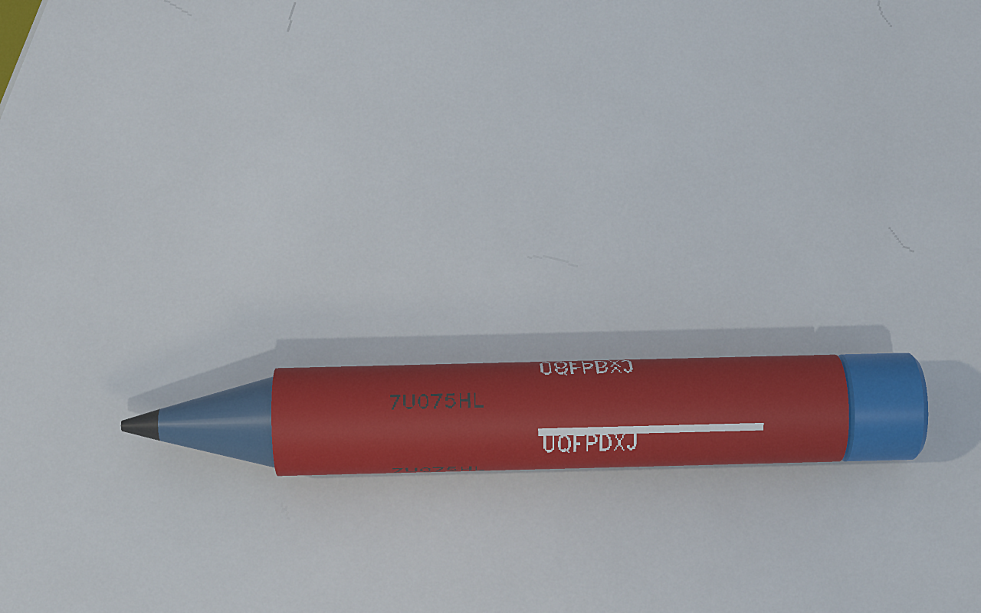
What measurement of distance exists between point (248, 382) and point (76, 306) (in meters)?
0.035

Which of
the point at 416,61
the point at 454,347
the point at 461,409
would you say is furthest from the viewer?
the point at 416,61

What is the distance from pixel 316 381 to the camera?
0.293 metres

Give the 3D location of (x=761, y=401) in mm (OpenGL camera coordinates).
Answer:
(45, -16, -292)

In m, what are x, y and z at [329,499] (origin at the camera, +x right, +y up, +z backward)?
(-0.028, -0.033, -0.304)

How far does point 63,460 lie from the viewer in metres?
0.306

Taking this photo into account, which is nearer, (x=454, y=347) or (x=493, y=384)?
(x=493, y=384)

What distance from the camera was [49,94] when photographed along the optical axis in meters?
0.333

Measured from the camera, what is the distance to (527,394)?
0.292 metres

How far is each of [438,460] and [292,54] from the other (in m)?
0.091

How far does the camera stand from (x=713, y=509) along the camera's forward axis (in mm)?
304

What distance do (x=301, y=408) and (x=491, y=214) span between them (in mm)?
57

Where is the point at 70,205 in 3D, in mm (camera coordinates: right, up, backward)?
(-78, 19, -324)

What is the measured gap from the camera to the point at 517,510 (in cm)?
30.3

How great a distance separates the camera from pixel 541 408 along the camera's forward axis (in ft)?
0.955

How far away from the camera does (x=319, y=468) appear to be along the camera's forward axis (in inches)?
11.58

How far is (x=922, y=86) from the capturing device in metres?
0.336

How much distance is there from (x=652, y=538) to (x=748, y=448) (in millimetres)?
24

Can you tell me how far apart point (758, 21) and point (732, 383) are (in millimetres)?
84

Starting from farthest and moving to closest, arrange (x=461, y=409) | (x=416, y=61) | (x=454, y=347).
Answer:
(x=416, y=61) > (x=454, y=347) > (x=461, y=409)

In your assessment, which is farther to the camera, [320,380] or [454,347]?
[454,347]

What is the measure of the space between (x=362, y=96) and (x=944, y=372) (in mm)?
119

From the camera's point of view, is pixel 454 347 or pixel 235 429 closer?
pixel 235 429
